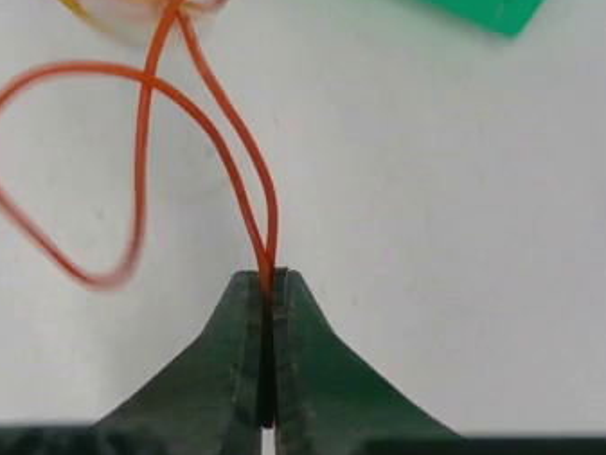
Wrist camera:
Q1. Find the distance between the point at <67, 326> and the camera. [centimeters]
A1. 36.0 centimeters.

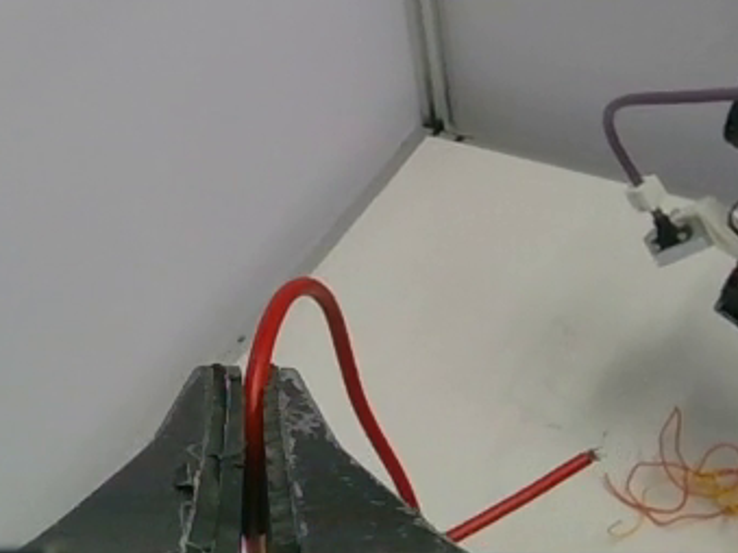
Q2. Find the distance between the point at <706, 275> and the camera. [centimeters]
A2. 86.9 centimeters.

